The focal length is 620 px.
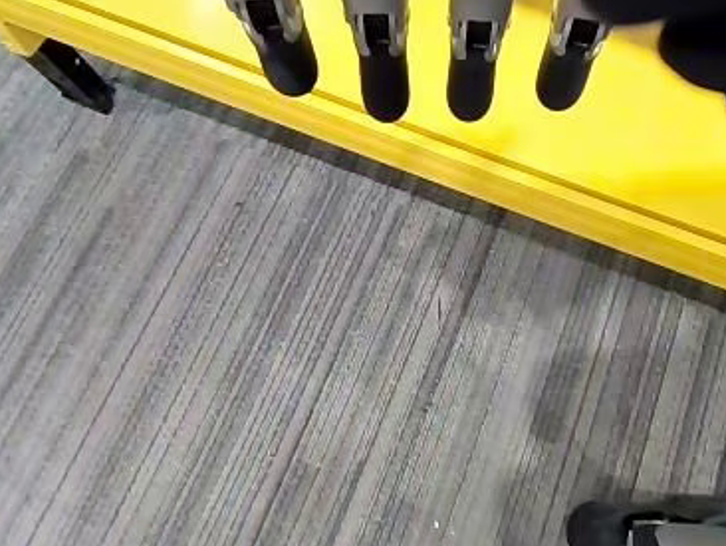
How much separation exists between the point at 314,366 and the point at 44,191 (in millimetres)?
336

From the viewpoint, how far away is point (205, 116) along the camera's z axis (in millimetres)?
669

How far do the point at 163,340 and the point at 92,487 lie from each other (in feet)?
0.45

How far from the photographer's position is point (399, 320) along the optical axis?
1.927ft

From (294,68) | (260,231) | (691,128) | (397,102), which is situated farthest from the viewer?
(260,231)

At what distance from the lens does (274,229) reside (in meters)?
0.63

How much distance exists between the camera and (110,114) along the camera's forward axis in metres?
0.68

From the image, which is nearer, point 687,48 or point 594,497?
point 687,48

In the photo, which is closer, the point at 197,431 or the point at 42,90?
the point at 197,431

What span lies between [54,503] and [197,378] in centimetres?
15.4

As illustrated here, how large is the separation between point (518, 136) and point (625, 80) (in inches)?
3.38

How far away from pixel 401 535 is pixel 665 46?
1.750 ft

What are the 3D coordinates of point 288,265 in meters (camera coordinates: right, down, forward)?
(-0.071, -0.009, 0.616)

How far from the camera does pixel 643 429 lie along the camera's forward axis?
53.4 centimetres

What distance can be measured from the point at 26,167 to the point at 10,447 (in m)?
0.28

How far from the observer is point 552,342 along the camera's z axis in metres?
0.56

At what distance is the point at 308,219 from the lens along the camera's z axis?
2.050ft

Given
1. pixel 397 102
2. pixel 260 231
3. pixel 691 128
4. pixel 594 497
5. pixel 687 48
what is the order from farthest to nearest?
1. pixel 260 231
2. pixel 594 497
3. pixel 691 128
4. pixel 397 102
5. pixel 687 48

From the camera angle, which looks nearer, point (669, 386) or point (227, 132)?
point (669, 386)

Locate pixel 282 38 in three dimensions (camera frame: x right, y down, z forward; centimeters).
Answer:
(-1.6, -4.9, 12.8)

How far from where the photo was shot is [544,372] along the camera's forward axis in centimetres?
55.8

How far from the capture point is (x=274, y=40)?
0.421 feet

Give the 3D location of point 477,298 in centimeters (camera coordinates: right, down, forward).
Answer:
(10.9, 2.4, 58.3)
